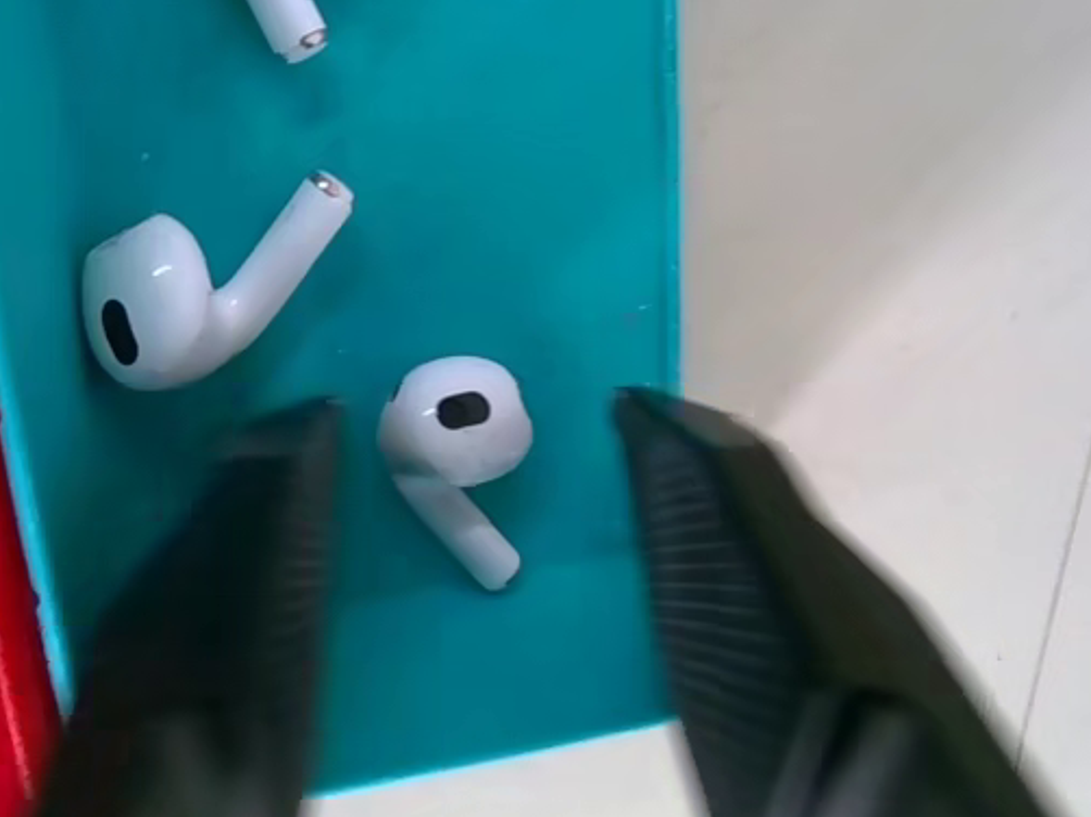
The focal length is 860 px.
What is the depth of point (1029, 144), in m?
0.124
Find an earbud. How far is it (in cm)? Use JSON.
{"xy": [453, 429], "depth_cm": 10.6}
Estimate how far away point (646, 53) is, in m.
0.104
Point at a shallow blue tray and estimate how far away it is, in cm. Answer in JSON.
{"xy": [492, 98], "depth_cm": 10.2}
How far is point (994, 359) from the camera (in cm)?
13.4
